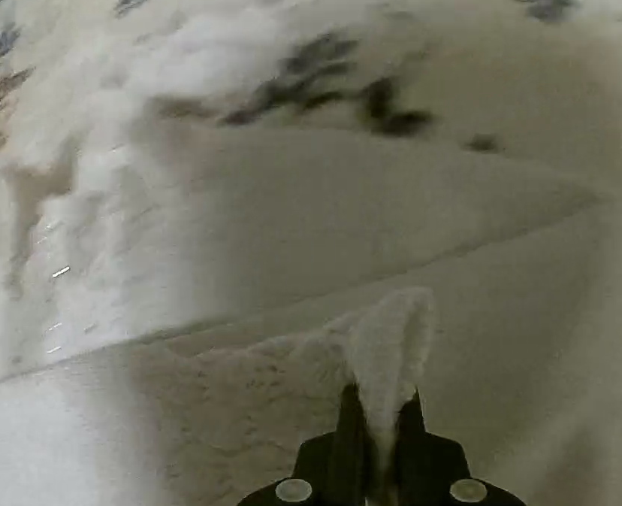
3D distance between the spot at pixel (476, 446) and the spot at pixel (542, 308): 7 centimeters.
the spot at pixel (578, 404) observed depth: 16 centimeters.
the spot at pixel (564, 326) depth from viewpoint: 17 centimeters.
